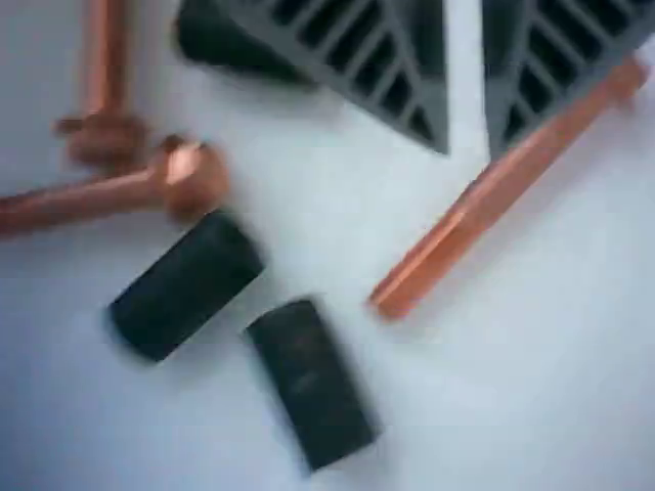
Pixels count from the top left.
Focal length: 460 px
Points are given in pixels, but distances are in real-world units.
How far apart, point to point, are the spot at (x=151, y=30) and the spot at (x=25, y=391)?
I'd say 159 mm.
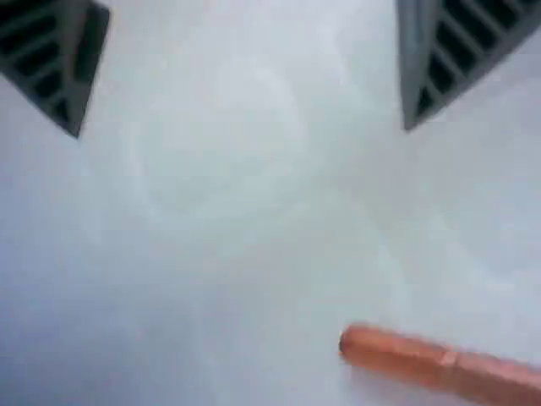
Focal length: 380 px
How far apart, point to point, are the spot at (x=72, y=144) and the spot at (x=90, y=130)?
I'd say 11 mm.
